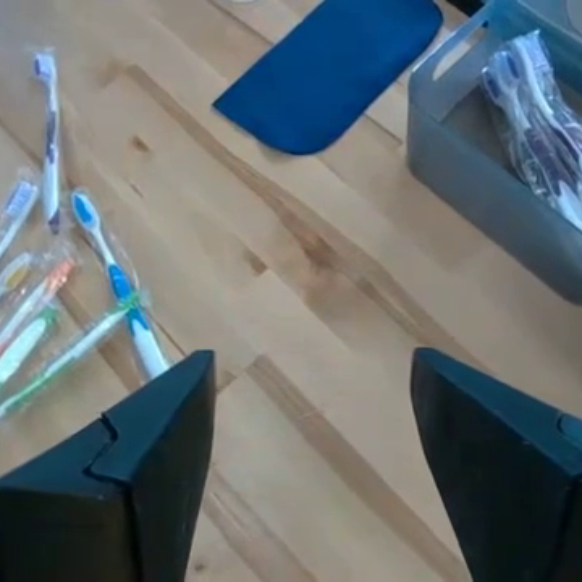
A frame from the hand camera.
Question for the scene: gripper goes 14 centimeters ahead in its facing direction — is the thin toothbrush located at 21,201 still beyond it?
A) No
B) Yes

B) Yes

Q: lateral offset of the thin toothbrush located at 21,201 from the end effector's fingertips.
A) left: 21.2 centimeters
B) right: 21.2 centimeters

A) left: 21.2 centimeters

